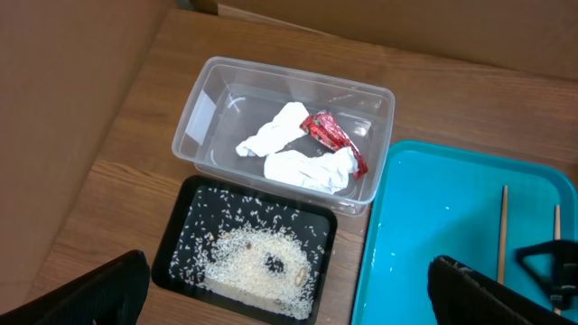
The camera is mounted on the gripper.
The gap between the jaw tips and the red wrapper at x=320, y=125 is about 43.0 cm.
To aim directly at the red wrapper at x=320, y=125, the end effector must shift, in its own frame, down.
